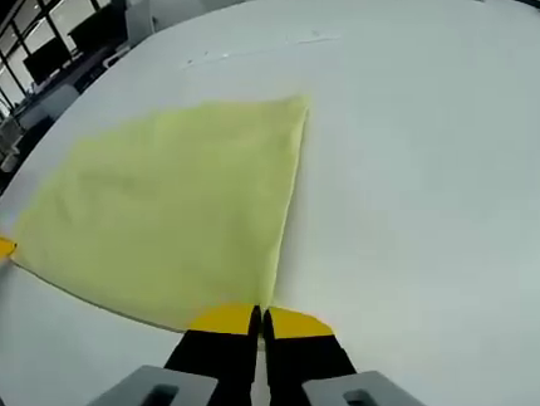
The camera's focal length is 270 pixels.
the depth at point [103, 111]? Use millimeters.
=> Approximately 414 millimeters.
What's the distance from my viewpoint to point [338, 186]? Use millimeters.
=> Maybe 171 millimeters.
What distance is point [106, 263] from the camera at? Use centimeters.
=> Approximately 17.3 centimeters.
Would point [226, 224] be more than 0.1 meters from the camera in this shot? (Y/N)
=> Y
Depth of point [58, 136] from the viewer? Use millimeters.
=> About 444 millimeters.
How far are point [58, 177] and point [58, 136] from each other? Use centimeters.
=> roughly 26.2 centimeters
